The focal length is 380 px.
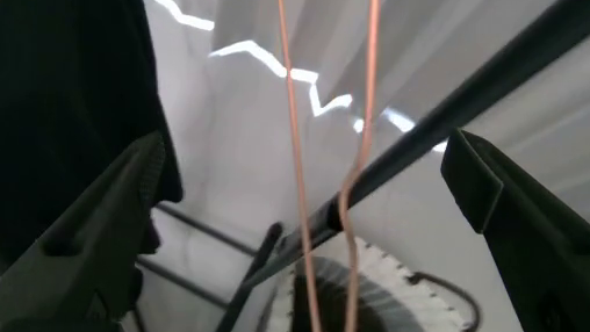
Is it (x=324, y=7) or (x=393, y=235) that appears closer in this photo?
(x=324, y=7)

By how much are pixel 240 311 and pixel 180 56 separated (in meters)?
0.86

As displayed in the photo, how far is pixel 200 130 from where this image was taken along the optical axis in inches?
47.33

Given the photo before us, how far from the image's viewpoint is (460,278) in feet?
4.33

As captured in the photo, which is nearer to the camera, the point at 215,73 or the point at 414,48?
the point at 414,48

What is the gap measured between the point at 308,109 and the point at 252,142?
25.2cm

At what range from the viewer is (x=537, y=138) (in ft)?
4.01

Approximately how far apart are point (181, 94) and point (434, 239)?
1.00m

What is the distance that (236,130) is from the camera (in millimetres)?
1240

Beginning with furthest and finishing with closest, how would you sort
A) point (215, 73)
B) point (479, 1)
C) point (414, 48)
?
point (215, 73)
point (414, 48)
point (479, 1)

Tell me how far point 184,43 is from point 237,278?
2.693ft

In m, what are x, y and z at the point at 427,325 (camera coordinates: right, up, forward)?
(0.276, -0.333, 0.808)

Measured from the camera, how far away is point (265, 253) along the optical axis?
1.08 m

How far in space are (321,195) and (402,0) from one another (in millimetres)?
628

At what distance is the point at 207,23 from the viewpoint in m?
1.32

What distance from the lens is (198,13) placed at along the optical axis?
1304 mm

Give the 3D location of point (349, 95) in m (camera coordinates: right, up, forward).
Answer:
(0.193, 0.257, 1.370)

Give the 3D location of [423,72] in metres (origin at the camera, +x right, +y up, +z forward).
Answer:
(0.391, 0.288, 1.158)

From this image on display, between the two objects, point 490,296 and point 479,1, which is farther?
point 490,296

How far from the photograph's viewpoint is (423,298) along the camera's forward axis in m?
0.77

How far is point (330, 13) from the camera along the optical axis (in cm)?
106.6

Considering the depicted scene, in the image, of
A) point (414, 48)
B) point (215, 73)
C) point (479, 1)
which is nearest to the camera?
point (479, 1)

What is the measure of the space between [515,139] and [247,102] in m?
0.90
